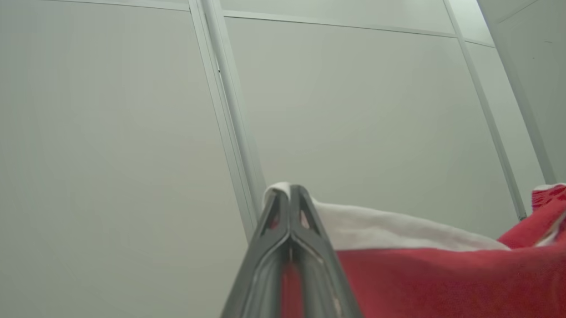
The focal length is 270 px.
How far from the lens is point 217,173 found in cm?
55.8

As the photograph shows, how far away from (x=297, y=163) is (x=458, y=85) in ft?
2.581

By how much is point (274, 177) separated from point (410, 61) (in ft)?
2.174

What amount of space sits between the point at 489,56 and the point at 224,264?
1.296 m

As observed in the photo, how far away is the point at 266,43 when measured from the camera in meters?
0.692

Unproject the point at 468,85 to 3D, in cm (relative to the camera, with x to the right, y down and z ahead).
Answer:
(73.0, -29.0, 104.4)

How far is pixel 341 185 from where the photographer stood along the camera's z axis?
68.3 cm

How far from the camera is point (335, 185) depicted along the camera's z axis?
67.5 cm

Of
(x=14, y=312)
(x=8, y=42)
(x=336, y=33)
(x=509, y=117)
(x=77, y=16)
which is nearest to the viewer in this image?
(x=14, y=312)

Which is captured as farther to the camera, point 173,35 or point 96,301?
point 173,35

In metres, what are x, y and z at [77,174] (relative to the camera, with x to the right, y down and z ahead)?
(-0.335, 0.026, 0.453)

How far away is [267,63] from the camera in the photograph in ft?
2.224

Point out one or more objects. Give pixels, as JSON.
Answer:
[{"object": "garment", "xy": [467, 293]}]

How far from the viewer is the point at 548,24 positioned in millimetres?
812

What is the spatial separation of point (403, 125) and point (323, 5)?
42.8cm

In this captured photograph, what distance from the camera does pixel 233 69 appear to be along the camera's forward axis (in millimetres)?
632

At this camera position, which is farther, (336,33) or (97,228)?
(336,33)

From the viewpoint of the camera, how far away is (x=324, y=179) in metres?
0.666
